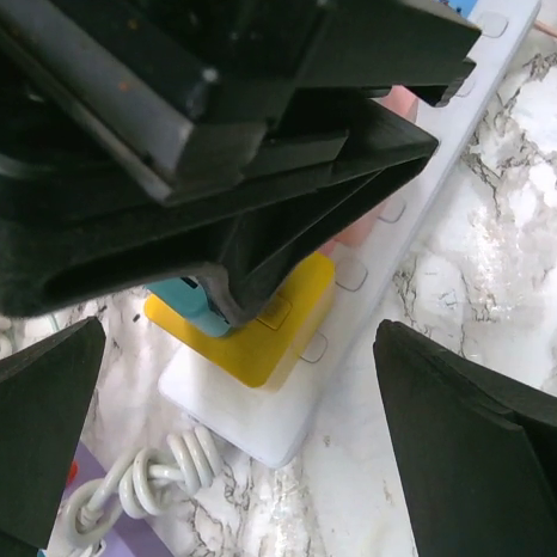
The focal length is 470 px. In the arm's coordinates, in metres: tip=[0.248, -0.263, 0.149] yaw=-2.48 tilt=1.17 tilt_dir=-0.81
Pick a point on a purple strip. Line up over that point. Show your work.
Purple strip: pixel (130, 538)
Spot straight below the gripper: (240, 334)
Error right in the picture: about -0.101 m
Error up in the picture: about -0.094 m
Picture right, in the arm's axes = (cos(yaw), sin(yaw)) = (cos(-2.48), sin(-2.48)) = (-0.789, -0.614)
Picture up, in the arm's axes = (-sin(yaw), cos(yaw)) = (0.614, -0.789)
Move = error right * picture right + error up * picture up = -0.101 * (-0.789, -0.614) + (-0.094) * (0.614, -0.789) = (0.022, 0.136) m
Goal = tip + move = (0.248, -0.263) + (0.022, 0.136) = (0.270, -0.127) m
Distance to move = sqrt(0.022^2 + 0.136^2) = 0.138 m
Already lined up (within 0.02 m)? 0.138 >= 0.02, so no
